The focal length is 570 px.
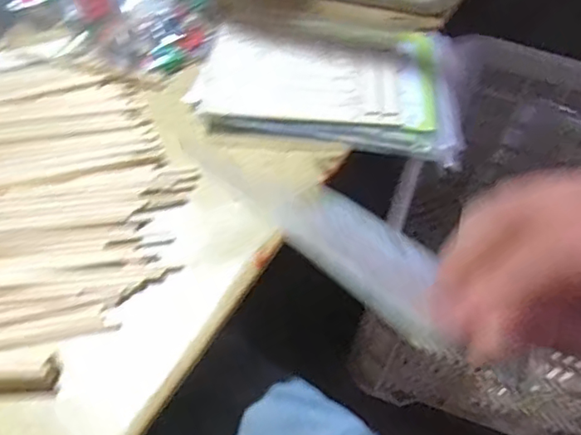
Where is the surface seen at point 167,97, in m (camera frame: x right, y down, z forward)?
(-0.112, -0.109, 0.523)

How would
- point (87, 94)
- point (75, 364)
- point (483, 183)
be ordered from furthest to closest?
point (483, 183)
point (87, 94)
point (75, 364)

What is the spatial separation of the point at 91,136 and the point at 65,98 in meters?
0.064

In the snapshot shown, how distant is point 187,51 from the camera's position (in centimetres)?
57.5

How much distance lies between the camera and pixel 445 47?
590 millimetres

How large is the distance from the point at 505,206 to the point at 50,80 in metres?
0.484

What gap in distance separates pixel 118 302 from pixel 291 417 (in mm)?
171

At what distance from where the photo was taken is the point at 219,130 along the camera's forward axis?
506 millimetres

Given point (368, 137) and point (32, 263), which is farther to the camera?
point (368, 137)

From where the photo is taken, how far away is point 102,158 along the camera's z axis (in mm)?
494

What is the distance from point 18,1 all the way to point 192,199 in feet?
1.015

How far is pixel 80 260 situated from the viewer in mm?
433

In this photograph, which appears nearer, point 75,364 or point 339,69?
point 75,364

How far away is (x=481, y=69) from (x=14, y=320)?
0.711 m

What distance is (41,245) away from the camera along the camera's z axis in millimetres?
438

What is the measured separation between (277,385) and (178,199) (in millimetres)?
182

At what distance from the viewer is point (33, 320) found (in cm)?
40.7

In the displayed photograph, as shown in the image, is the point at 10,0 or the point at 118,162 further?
the point at 10,0

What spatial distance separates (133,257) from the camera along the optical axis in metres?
0.438

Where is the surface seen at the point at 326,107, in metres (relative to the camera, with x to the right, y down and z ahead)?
(0.033, -0.099, 0.514)

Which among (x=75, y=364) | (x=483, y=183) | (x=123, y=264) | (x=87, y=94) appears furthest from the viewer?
(x=483, y=183)

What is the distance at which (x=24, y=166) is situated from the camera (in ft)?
1.584

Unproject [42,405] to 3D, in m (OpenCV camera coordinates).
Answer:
(-0.163, 0.124, 0.379)
